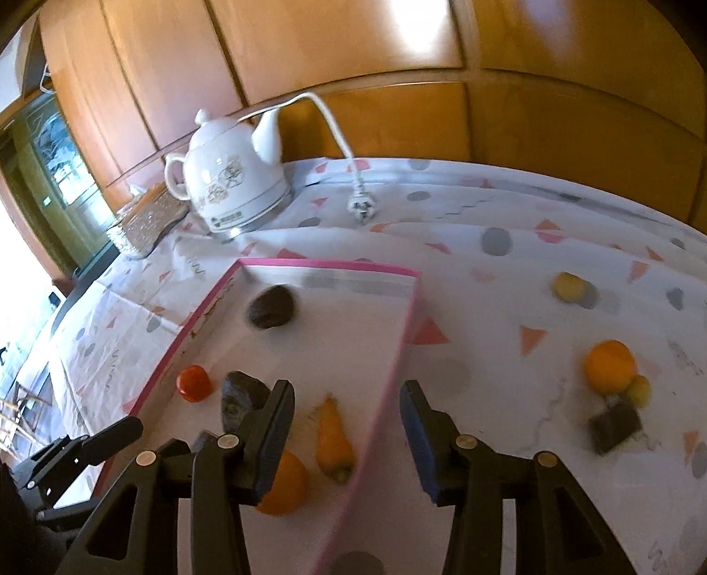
What's the straight distance from the surface at [486, 258] over to the surface at [403, 220]? Reply in plain English.
The direct distance between the surface at [486, 258] and the surface at [403, 220] works out to 10.0 centimetres.

i need the depth for the surface at [151, 316]
Reply in plain English.
Measured from the camera, the surface at [151, 316] is 30.5 centimetres away.

distance camera the surface at [121, 158]
Reply in plain English.
The surface at [121, 158] has a depth from the camera of 67.7 centimetres.

Report the depth value at the surface at [458, 476]. Reply in plain English.
Measured from the camera, the surface at [458, 476] is 6.1 centimetres away.

Give me the range from the camera to the surface at [403, 220]. Reply in plain English.
The scene depth at the surface at [403, 220] is 30.4 centimetres.

